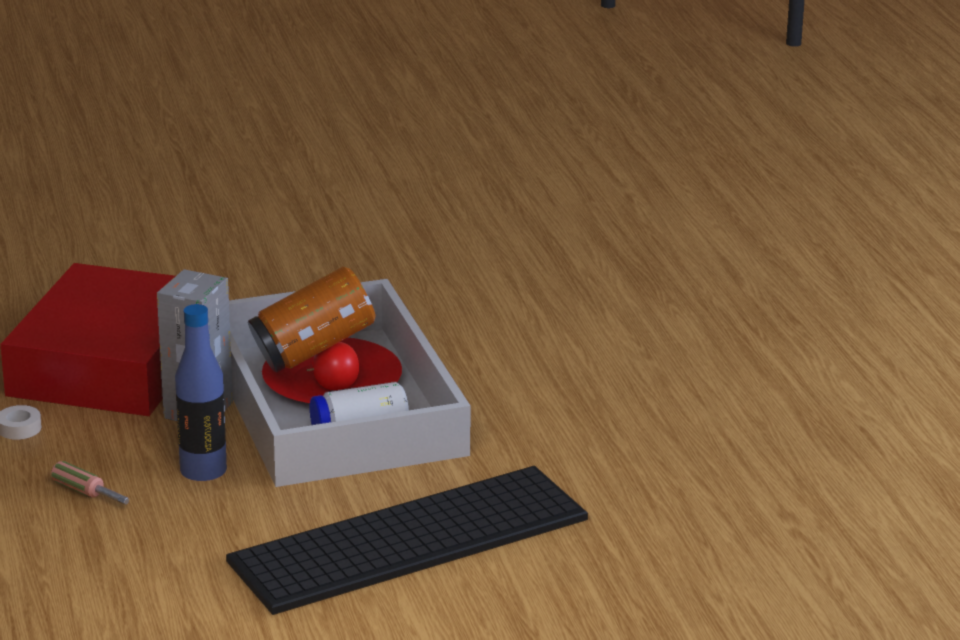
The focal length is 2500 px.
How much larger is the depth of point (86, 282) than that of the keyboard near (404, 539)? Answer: Point (86, 282) is farther by 0.46 m.
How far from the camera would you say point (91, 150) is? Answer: The depth is 4.11 m.
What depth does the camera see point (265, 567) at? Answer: About 2.99 m.
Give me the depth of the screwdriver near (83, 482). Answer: The camera is 3.15 m from the screwdriver near (83, 482).
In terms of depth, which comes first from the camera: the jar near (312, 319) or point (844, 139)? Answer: It looks like the jar near (312, 319) is nearer.
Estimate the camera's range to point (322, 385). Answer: Approximately 3.38 m.
